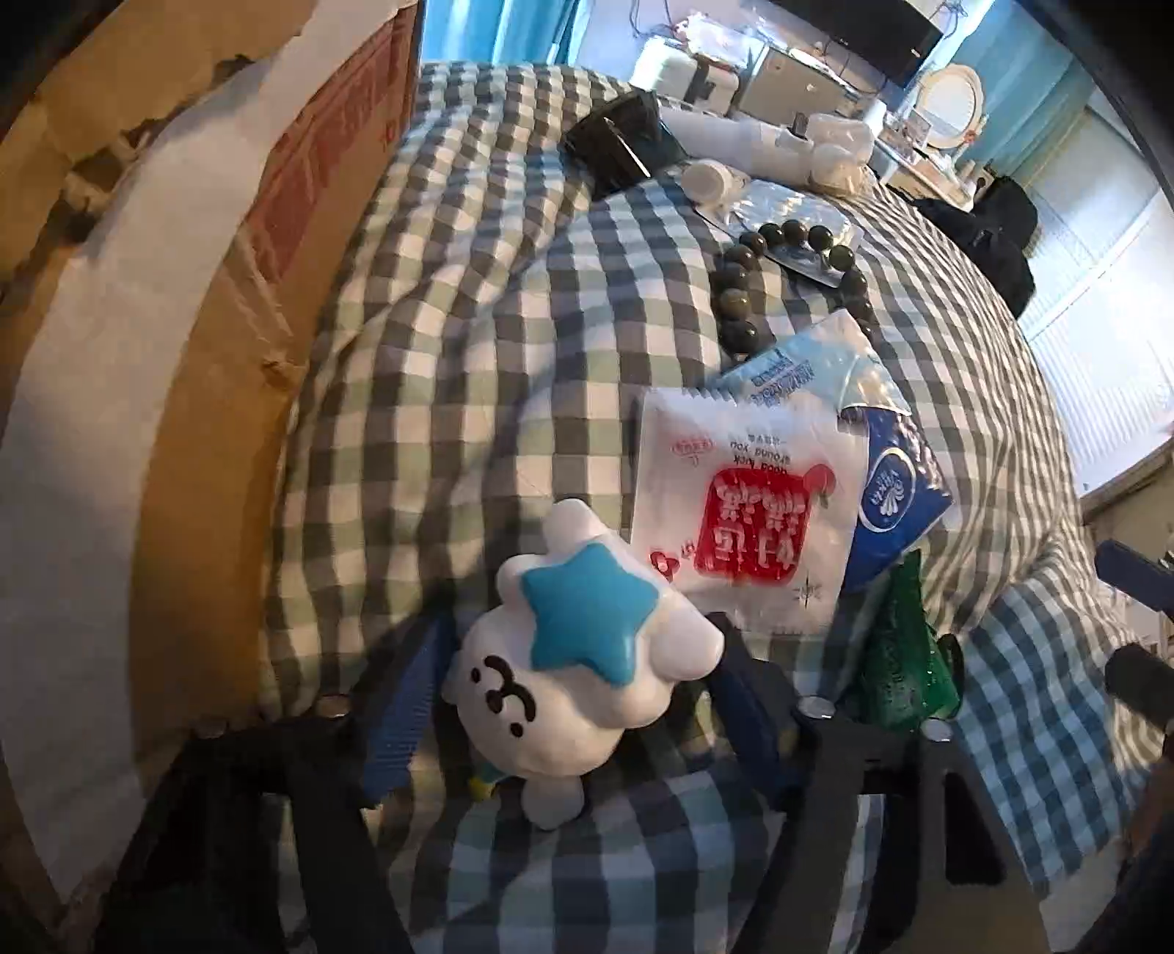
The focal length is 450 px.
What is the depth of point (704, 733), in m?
0.107
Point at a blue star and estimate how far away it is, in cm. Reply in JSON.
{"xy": [588, 661], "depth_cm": 8.7}
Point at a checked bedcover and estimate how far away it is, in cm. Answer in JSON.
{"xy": [478, 331], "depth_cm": 13.4}
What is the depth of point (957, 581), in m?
0.137
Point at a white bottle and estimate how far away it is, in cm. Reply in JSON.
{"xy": [709, 177], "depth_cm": 15.6}
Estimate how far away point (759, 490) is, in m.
0.119
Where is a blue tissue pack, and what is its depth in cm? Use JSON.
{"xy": [896, 492], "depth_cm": 11.8}
